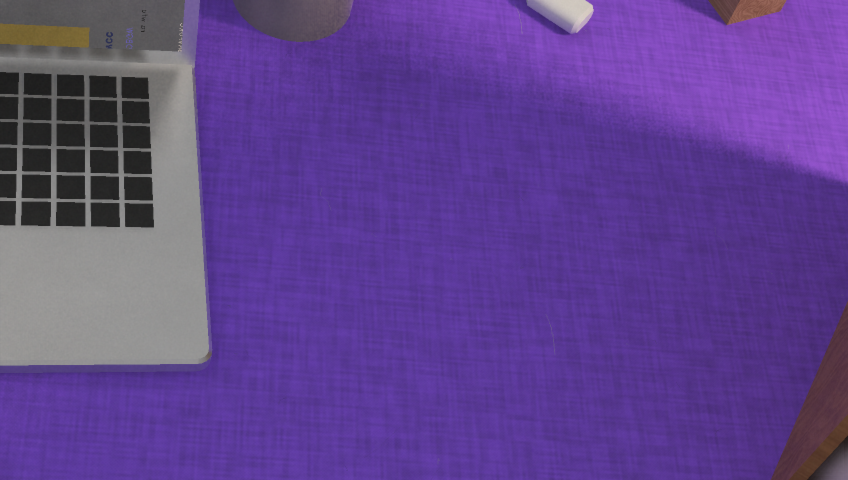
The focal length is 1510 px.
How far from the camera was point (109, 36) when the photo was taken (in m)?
0.913

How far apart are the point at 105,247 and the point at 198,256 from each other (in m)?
0.052

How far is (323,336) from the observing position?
2.810ft

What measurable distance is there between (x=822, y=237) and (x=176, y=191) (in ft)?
1.364

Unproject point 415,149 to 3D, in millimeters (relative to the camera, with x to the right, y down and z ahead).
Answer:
(-5, -57, 950)

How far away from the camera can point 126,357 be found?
808 millimetres

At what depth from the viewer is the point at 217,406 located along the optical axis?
81.7cm

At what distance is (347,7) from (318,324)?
0.235 metres

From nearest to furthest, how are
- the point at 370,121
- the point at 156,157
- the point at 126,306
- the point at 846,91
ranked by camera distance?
the point at 126,306
the point at 156,157
the point at 370,121
the point at 846,91

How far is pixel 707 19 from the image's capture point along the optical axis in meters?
1.078

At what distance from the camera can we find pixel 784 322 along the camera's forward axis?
93.3cm

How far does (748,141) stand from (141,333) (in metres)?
0.436

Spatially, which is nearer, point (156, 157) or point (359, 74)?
point (156, 157)

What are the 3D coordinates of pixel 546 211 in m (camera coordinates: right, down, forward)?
(0.076, -0.018, 0.944)

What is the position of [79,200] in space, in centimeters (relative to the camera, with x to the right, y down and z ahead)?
(-19.6, -2.2, 86.0)

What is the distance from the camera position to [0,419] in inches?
30.92

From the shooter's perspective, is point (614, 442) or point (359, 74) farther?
point (359, 74)

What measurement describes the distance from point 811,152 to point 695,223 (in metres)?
0.117

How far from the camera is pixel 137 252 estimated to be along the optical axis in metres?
0.848

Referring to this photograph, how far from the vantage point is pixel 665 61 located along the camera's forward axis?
1.044 m

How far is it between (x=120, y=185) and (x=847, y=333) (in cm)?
43.2

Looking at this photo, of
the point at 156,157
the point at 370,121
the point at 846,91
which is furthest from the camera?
the point at 846,91
